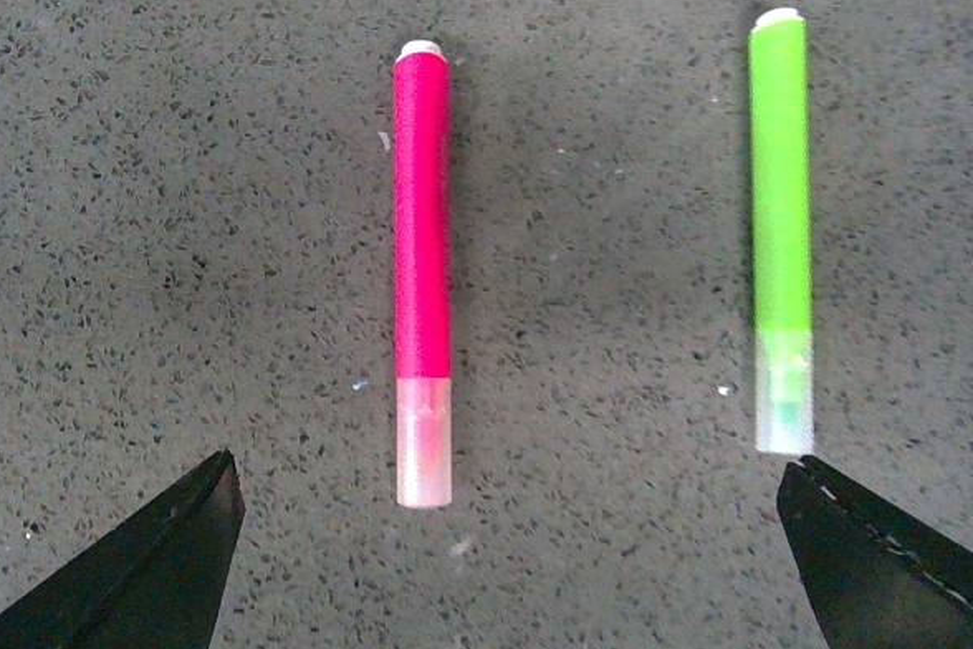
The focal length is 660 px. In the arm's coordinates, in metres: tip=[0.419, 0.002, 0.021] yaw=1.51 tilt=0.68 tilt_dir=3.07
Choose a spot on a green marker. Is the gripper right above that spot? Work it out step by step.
Green marker: at (780, 35)
Spot straight below the gripper: (464, 451)
Offset right in the image: about 0.089 m
Offset up in the image: about 0.121 m
Image right, in the arm's axes = (cos(yaw), sin(yaw)) = (cos(1.51), sin(1.51)) = (0.061, 0.998)
Image up, in the arm's axes = (-sin(yaw), cos(yaw)) = (-0.998, 0.061)
Move = offset right * image right + offset up * image up = 0.089 * (0.061, 0.998) + 0.121 * (-0.998, 0.061) = (-0.115, 0.096) m
Target = tip + move = (0.419, 0.002) + (-0.115, 0.096) = (0.304, 0.098) m
Length of the move = sqrt((-0.115)^2 + 0.096^2) = 0.150 m
Lined up (within 0.02 m)? 0.150 >= 0.02, so no
